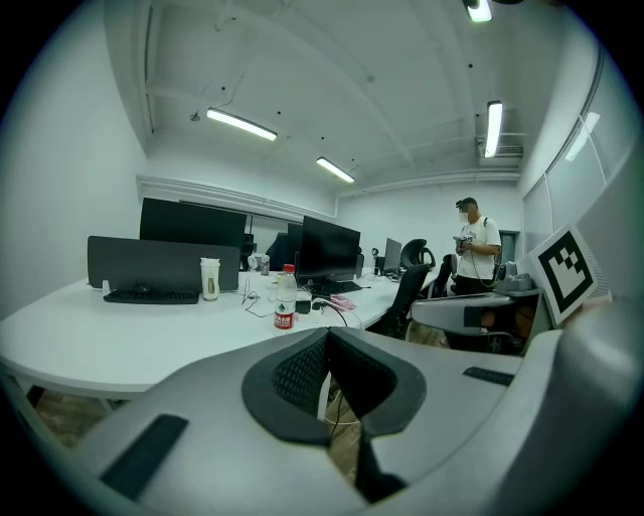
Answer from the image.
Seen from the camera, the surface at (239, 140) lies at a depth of 2.64 m.
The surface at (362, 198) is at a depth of 4.14 m.
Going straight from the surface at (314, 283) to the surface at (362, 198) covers 3.73 m.
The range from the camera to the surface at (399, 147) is 2.66 m.
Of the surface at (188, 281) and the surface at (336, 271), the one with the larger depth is the surface at (336, 271).
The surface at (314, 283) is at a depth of 1.12 m.
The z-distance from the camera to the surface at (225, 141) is 2.48 m.
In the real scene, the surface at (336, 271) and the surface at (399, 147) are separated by 3.26 m, point to point.
